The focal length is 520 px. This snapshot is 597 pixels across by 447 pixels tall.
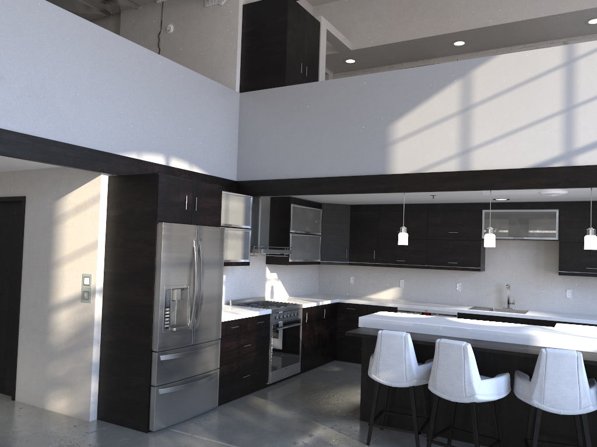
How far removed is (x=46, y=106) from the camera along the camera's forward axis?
4137 millimetres

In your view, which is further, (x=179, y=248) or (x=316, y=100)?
(x=316, y=100)

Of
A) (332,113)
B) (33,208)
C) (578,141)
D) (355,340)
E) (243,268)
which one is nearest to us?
(578,141)

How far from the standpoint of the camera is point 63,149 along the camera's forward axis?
4.25m

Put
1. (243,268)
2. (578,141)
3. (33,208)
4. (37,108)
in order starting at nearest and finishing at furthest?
(37,108) → (578,141) → (33,208) → (243,268)

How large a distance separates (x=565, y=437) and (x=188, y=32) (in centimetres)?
620

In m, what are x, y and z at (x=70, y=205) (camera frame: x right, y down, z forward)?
(-2.12, -0.25, 4.81)

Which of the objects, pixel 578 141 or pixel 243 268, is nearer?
pixel 578 141

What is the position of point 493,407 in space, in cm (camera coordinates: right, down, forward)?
(151, 136, 399)

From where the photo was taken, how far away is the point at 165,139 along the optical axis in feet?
17.4

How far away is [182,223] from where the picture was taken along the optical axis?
4.64 meters

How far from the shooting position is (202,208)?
192 inches

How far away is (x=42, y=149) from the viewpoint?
13.4ft

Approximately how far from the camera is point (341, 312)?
7.39 m

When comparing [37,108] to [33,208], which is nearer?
[37,108]

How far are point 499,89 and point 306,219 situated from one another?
317cm

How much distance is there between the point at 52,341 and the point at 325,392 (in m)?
2.85

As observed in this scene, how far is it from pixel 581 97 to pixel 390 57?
393 centimetres

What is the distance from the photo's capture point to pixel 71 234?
4.79 metres

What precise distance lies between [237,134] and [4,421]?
3.87 metres

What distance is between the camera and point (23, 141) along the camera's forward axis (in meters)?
3.95

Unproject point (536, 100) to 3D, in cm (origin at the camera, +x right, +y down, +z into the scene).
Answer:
(218, -120, 474)

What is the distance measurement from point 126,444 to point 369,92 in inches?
161
